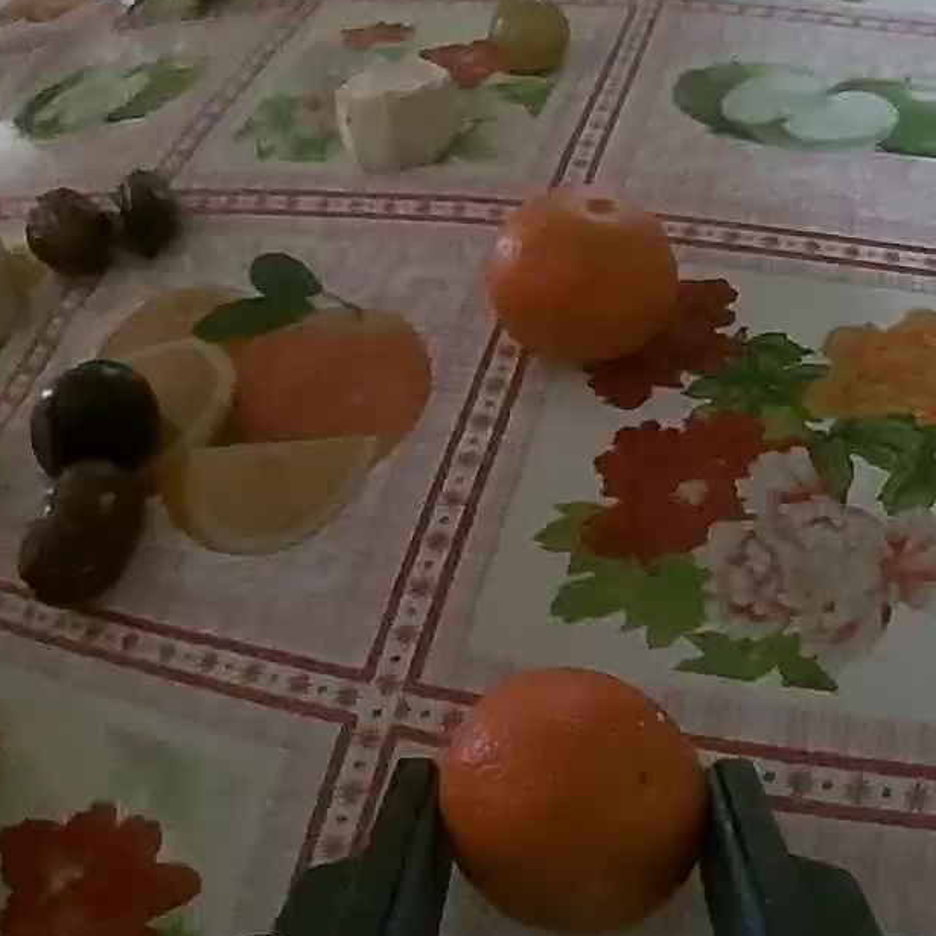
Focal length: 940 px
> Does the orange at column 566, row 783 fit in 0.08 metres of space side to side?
yes
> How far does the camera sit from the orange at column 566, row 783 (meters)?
0.102 metres
